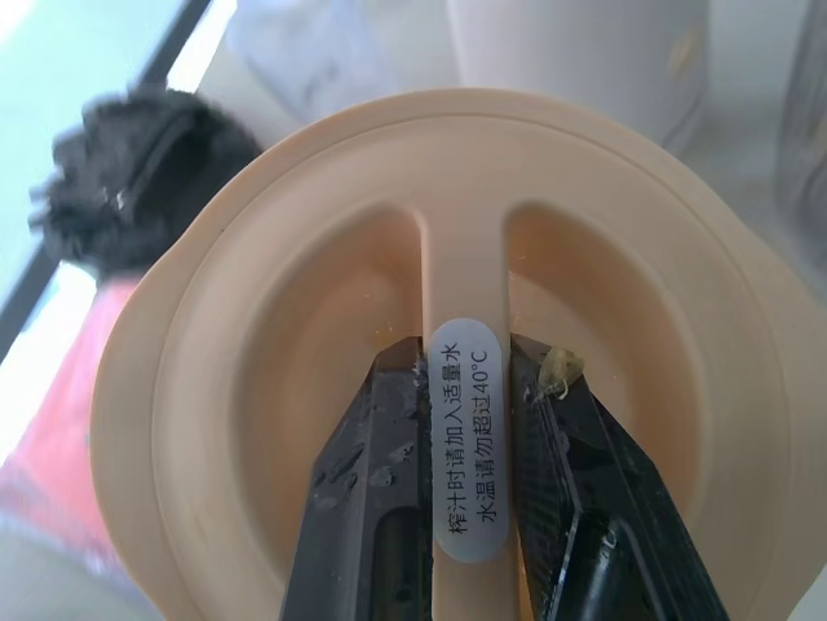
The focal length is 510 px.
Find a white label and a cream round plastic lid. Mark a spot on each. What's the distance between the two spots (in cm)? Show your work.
White label: pixel (463, 352), depth: about 8.9 cm
Cream round plastic lid: pixel (512, 212), depth: about 10.2 cm
Gap in the image plane: about 2.9 cm
Depth gap = 10.2 - 8.9 = 1.3 cm
Distance = sqrt(gap in the image plane^2 + depth gap^2) = sqrt(2.9^2 + 1.3^2) = 3.2 cm
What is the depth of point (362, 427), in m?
0.07
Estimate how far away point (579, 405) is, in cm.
7.2
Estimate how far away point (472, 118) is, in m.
0.11
